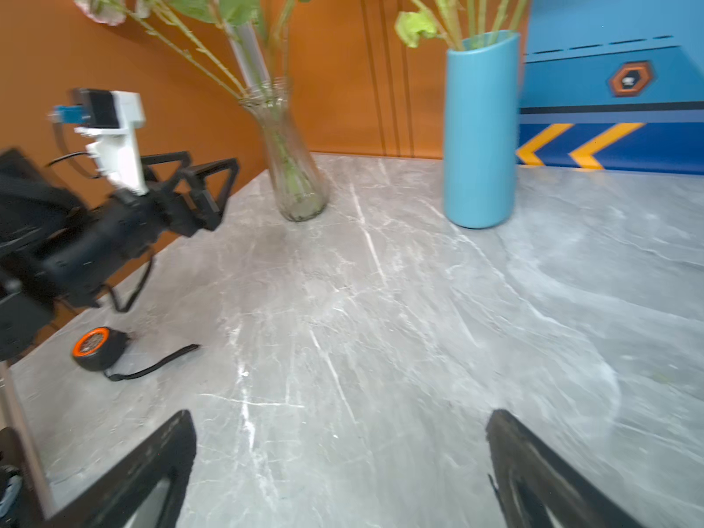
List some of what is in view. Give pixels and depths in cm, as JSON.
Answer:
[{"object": "tape measure", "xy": [94, 348], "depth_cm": 39.8}]

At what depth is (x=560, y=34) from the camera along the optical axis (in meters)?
0.430

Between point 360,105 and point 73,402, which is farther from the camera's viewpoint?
point 360,105

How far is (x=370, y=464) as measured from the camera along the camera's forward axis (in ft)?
0.876

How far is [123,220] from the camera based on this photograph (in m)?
0.283

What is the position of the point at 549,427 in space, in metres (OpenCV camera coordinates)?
(0.165, 0.127, 0.258)

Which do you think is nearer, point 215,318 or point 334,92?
point 215,318

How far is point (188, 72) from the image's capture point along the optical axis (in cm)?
64.2

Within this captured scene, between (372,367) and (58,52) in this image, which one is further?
(58,52)

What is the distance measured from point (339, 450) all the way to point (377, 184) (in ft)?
1.482

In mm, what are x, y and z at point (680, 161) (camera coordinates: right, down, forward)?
(480, -141, 450)

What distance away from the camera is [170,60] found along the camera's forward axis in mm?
609

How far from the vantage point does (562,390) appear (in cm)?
27.5

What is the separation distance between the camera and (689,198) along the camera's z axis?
0.395 meters

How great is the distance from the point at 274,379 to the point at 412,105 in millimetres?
550

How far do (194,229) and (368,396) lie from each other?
25.7 cm

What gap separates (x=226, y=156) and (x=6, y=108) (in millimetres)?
388

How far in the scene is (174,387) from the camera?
14.49 inches
